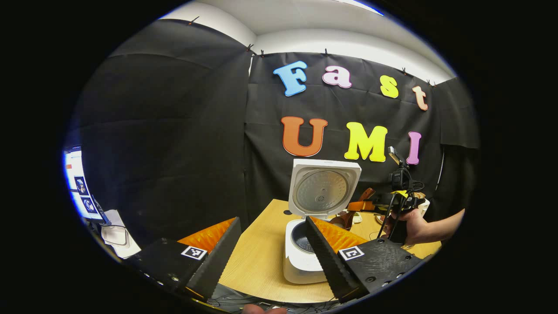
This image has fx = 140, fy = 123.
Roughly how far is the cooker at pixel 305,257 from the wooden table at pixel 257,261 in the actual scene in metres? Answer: 0.191
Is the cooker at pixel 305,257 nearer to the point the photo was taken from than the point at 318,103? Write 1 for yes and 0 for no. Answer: 1
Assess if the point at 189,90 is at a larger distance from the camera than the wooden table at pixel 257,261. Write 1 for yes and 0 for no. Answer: 1
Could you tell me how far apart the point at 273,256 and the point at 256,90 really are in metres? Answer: 1.119
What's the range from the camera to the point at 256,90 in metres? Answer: 0.915
